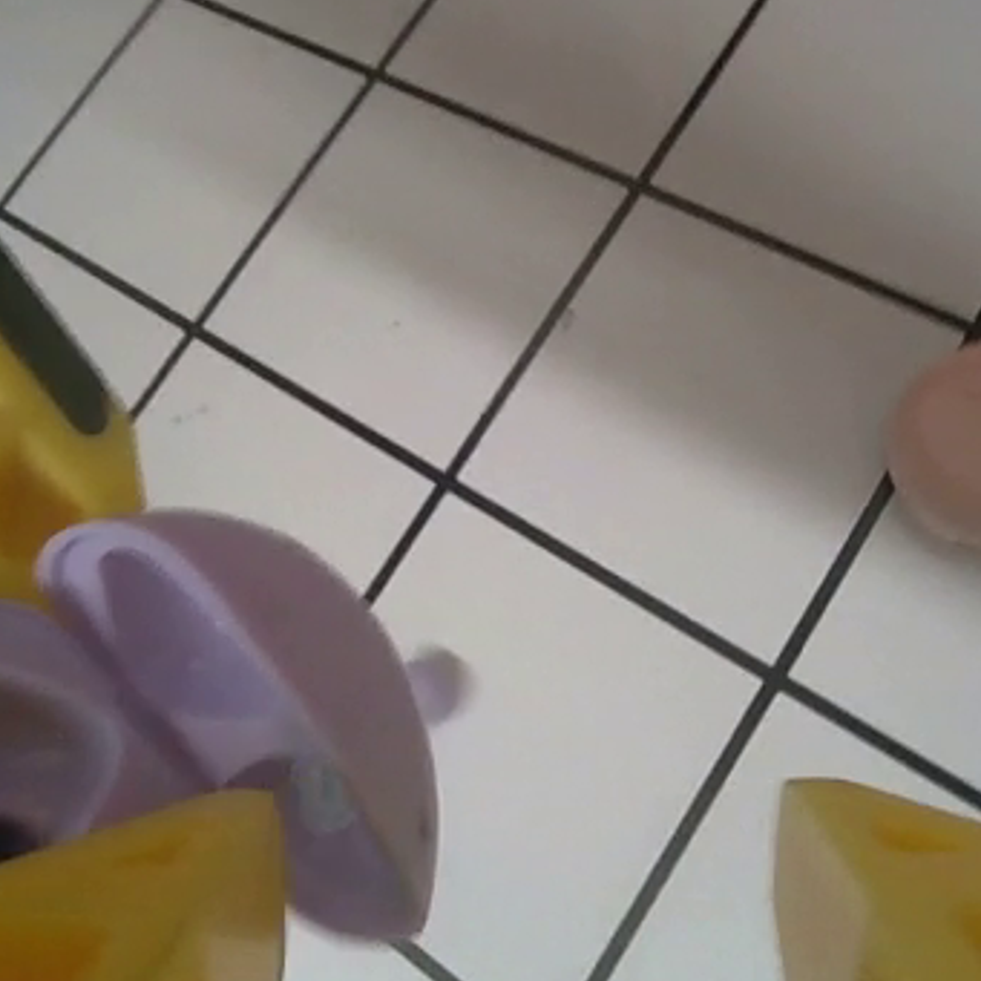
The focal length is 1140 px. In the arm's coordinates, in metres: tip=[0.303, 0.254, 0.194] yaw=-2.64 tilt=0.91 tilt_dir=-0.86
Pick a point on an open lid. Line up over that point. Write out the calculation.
Open lid: at (260, 703)
Spot straight below the gripper: (734, 897)
Offset right in the image ≈ -0.020 m
Offset up in the image ≈ 0.011 m
Image right, in the arm's axes = (cos(yaw), sin(yaw)) = (cos(-2.64), sin(-2.64)) = (-0.877, -0.481)
Image up, in the arm's axes = (-sin(yaw), cos(yaw)) = (0.481, -0.877)
Move = offset right × image right + offset up × image up = -0.020 × (-0.877, -0.481) + 0.011 × (0.481, -0.877) = (0.023, 0.000) m
Target = tip + move = (0.303, 0.254) + (0.023, 0.000) = (0.326, 0.254) m
Length of the move = √(0.023² + 0.000²) = 0.023 m
Lined up already (within 0.02 m)? 0.023 ≥ 0.02, so no
